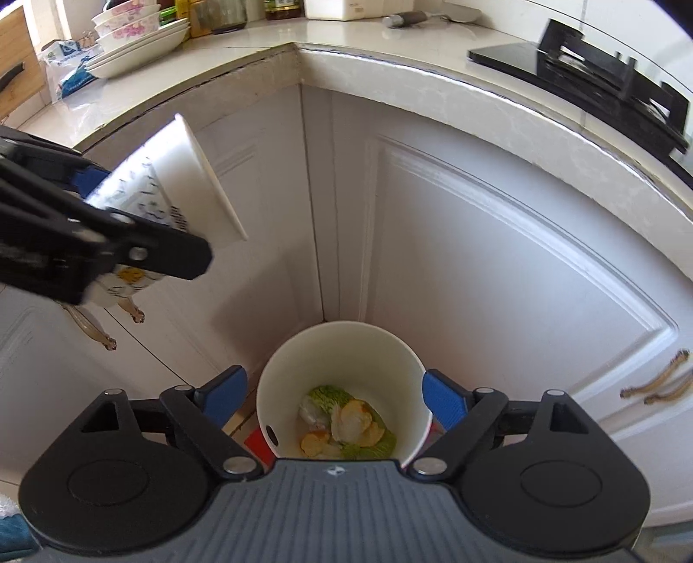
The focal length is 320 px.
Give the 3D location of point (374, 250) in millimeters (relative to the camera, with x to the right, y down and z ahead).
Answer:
(66, -80, 540)

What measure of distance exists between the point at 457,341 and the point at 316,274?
0.355 meters

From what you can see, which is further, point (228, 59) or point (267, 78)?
point (267, 78)

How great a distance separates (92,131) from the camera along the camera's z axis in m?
0.180

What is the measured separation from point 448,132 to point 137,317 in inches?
17.70

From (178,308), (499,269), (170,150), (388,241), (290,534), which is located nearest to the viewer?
(290,534)

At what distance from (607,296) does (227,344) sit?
24.81 inches

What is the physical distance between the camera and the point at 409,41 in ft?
0.884

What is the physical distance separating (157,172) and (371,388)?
55.7cm

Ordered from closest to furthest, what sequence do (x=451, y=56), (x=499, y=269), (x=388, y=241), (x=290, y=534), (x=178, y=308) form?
(x=290, y=534), (x=451, y=56), (x=499, y=269), (x=178, y=308), (x=388, y=241)

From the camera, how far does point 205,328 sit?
0.531m

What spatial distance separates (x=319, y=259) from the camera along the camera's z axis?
0.699 metres

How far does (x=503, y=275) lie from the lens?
373 millimetres

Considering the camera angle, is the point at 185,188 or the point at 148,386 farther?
the point at 148,386

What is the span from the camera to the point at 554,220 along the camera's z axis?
27.0 cm

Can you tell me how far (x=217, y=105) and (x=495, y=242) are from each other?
13.39 inches

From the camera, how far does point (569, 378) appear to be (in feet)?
1.265

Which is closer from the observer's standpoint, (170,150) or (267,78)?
(170,150)

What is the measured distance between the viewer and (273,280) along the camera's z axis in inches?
24.45

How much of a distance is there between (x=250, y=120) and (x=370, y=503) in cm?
42.7

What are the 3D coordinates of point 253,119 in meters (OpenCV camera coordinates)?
(-0.107, -0.230, 0.363)

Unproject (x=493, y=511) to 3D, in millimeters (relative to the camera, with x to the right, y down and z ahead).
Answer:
(25, 34, 39)

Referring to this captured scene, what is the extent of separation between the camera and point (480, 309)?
0.445 m
